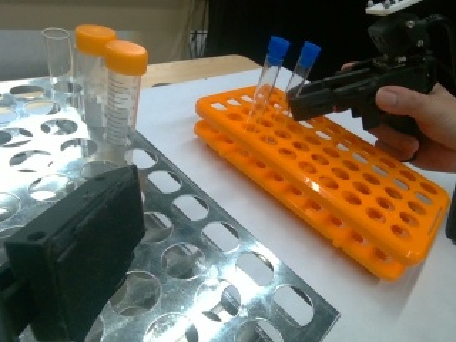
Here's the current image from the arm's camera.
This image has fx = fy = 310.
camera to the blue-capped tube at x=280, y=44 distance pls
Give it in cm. 25 centimeters.
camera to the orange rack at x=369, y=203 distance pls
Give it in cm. 25 centimeters.
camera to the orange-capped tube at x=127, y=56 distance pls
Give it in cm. 15 centimeters.
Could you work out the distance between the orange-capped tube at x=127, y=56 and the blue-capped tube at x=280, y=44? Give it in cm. 13 centimeters.
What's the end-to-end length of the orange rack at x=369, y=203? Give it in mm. 240 millimeters.
